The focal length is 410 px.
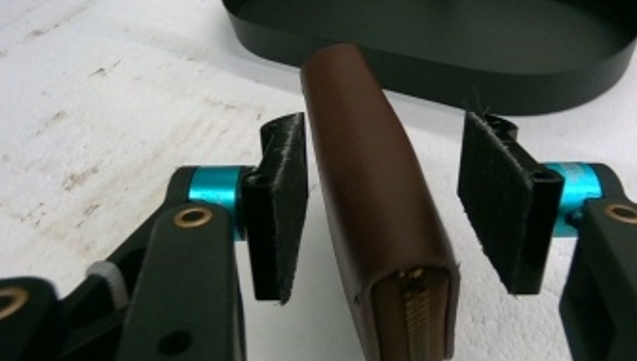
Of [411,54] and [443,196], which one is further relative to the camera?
[411,54]

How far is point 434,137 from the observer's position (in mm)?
225

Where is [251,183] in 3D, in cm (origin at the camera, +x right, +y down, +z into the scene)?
(-1.2, 0.0, 8.0)

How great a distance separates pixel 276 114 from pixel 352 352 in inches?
5.98

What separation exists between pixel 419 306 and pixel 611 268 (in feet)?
0.127

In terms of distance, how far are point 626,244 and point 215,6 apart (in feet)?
1.229

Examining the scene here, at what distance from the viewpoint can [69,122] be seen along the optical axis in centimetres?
30.0

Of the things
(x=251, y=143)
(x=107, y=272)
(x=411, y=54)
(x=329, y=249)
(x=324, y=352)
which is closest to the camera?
(x=107, y=272)

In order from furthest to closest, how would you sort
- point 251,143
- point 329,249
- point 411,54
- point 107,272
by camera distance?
point 411,54 → point 251,143 → point 329,249 → point 107,272

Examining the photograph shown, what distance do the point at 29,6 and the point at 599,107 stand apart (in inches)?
20.80

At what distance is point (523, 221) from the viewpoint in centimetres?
8.2

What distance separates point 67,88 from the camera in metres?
0.328

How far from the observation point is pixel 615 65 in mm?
204

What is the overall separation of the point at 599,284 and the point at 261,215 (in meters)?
0.060

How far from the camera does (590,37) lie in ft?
0.824

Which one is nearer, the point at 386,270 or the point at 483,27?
the point at 386,270

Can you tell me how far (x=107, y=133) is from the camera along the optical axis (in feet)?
0.930

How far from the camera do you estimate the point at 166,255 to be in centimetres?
6.5

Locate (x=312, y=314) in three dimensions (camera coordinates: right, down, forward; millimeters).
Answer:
(-2, 57, 177)

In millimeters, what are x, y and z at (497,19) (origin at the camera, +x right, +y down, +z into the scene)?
(127, -115, 281)

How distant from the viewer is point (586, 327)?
0.072m

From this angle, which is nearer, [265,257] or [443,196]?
[265,257]

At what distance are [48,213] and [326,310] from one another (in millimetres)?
175
